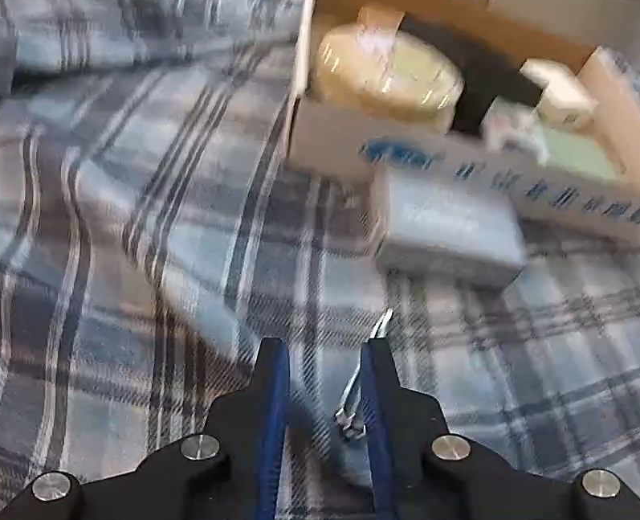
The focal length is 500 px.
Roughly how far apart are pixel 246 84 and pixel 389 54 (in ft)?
0.286

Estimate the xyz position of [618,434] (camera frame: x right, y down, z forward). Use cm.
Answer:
(12.2, 7.4, 16.7)

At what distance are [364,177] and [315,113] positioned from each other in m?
0.040

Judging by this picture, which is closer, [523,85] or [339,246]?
[339,246]

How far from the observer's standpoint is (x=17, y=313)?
138 millimetres

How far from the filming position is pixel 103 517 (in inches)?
2.56

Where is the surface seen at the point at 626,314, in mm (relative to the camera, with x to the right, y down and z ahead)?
(153, 30, 212)

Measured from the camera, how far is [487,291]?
20.2 cm

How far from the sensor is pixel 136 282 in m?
0.165

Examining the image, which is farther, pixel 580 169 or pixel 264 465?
pixel 580 169

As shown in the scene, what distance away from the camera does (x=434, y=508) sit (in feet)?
0.229

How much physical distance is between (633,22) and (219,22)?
1471 millimetres

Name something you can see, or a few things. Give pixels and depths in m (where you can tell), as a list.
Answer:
- small metal clipper (355, 399)
- small grey carton (446, 222): 0.190 m
- cardboard box (606, 206): 0.225 m

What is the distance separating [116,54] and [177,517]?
248 millimetres

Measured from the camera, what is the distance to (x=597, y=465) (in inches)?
6.17

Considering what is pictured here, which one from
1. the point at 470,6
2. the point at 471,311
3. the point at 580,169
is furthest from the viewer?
the point at 470,6

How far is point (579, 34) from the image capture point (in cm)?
121.7

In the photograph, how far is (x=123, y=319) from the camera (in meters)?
0.154
